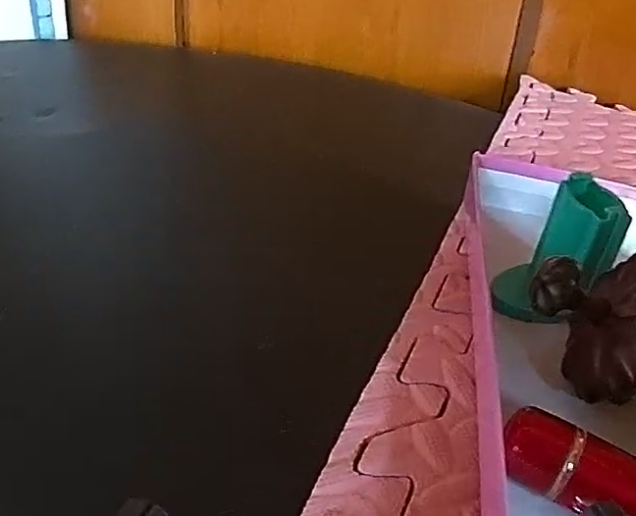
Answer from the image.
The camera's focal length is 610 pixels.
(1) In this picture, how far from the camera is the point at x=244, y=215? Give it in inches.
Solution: 14.0 in
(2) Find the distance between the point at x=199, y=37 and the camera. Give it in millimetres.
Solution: 667 mm
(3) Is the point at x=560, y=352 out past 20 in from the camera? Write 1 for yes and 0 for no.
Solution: 0
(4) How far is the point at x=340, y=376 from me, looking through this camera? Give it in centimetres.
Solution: 24.5 cm
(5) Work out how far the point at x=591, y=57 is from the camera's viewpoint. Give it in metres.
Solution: 0.493 m
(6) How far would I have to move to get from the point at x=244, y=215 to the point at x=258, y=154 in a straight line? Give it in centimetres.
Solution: 8.3 cm
